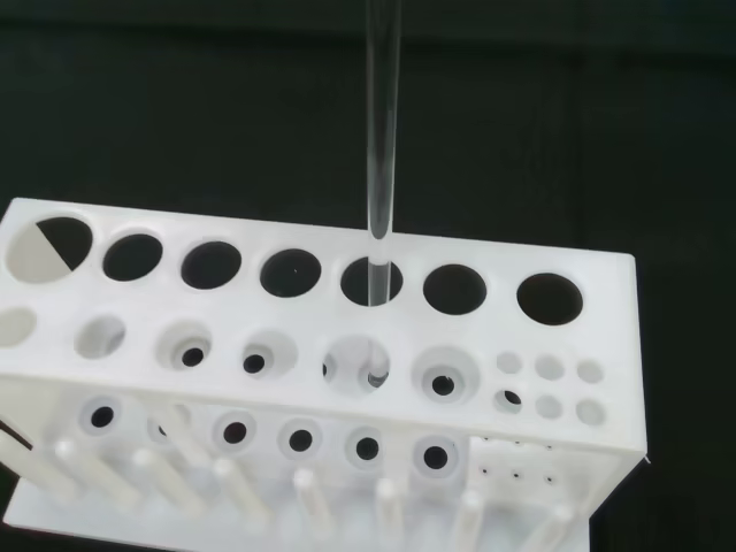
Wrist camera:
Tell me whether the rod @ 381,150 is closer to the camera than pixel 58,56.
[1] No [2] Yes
2
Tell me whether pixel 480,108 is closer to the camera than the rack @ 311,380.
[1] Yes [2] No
2
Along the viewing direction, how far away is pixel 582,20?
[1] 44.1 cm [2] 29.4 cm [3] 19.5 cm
1
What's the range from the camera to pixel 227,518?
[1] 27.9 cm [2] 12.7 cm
1
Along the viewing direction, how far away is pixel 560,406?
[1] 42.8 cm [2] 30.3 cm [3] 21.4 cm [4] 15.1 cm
3
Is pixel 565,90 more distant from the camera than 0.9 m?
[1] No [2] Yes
1
